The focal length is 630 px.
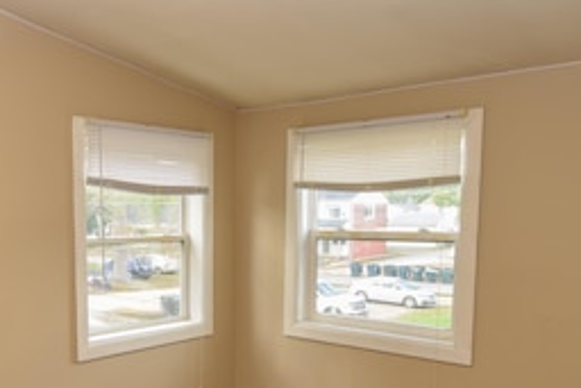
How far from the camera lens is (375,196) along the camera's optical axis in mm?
3815

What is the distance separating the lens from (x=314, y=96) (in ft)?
12.7

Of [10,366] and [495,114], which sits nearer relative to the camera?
[10,366]

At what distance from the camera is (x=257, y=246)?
4.14 metres

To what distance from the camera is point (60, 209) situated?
3059mm

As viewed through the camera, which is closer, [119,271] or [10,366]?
[10,366]

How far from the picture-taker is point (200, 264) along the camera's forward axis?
398 centimetres

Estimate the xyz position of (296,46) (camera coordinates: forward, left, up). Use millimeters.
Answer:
(3128, 5, 669)

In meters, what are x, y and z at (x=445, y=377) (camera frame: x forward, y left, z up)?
(3.50, -0.78, -0.98)

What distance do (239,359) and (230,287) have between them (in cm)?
50

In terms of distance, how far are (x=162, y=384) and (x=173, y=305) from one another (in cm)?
52

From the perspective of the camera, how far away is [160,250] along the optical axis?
3.79 metres

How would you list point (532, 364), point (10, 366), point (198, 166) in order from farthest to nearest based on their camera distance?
point (198, 166) > point (532, 364) > point (10, 366)

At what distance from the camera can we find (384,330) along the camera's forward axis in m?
3.80

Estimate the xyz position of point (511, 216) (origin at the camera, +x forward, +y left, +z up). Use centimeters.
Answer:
(337, -101, -13)

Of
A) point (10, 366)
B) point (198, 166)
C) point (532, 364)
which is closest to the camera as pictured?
point (10, 366)

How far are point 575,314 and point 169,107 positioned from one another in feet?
7.55

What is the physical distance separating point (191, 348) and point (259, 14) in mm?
2071

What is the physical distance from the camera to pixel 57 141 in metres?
3.06

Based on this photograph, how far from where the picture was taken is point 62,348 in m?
3.05

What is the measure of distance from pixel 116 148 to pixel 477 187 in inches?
72.2

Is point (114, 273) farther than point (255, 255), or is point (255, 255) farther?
point (255, 255)

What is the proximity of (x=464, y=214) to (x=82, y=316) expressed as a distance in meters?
2.00
